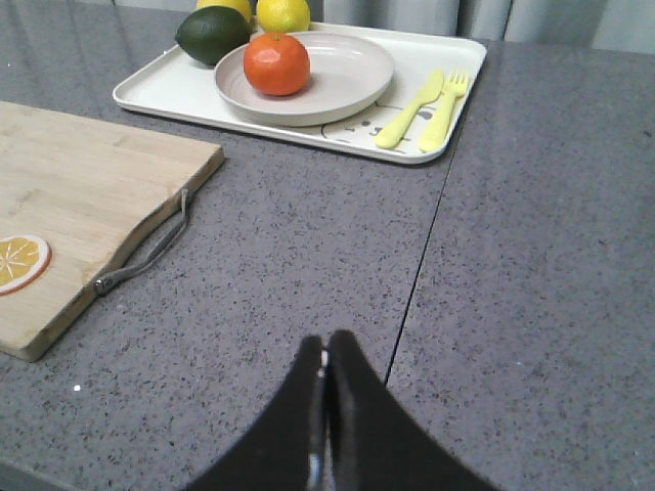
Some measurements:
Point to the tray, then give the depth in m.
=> x=455, y=61, 0.607 meters
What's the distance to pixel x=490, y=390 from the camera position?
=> 0.297 meters.
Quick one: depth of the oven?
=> I don't see the oven anywhere in the frame.
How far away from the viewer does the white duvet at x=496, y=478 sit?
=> I can't spot any white duvet.
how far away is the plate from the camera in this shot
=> 0.598 meters.
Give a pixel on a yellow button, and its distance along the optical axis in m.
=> No yellow button in view, so I can't say.
